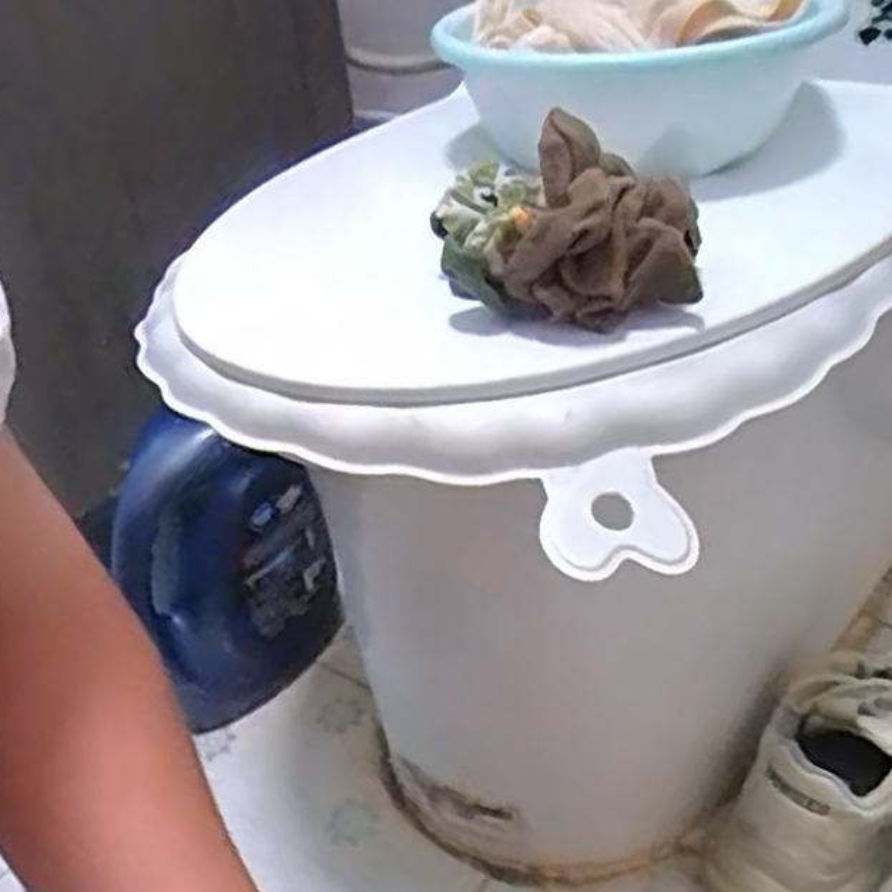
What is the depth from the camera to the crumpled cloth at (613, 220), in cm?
37.9
